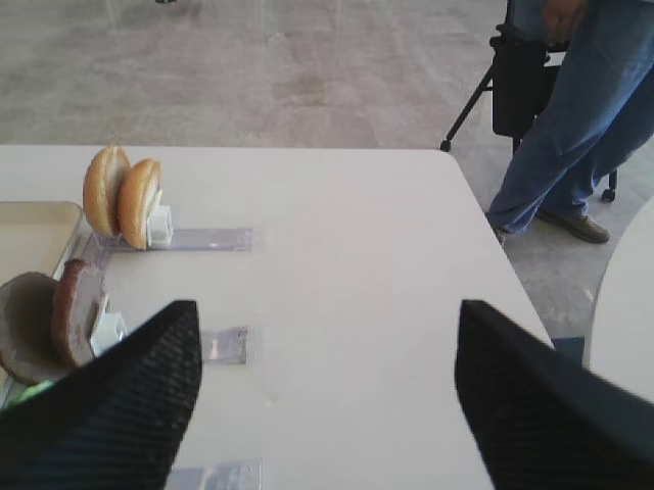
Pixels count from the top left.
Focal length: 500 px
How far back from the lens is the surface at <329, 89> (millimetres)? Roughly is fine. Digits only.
2840

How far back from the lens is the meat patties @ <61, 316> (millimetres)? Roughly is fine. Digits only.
360

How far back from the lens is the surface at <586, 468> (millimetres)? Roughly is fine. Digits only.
67

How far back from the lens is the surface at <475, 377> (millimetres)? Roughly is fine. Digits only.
109

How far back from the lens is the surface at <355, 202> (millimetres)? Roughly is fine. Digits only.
643

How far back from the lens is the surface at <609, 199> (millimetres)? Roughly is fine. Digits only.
2206

